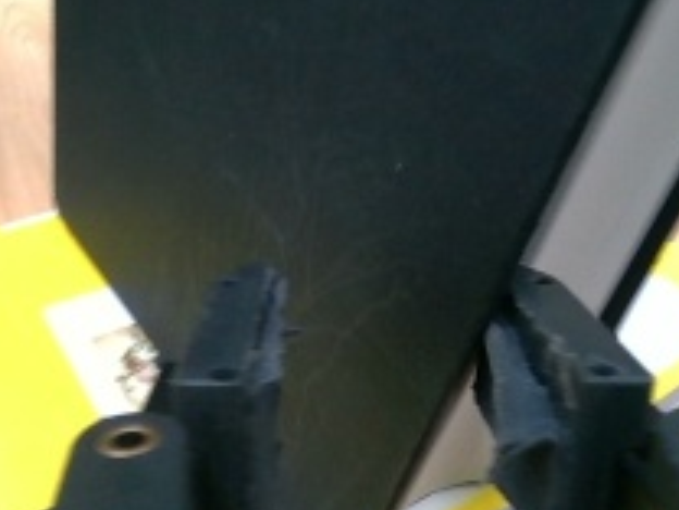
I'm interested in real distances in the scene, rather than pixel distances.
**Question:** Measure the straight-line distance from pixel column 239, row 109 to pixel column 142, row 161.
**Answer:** 42 mm.

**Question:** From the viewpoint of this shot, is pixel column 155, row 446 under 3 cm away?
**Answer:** No.

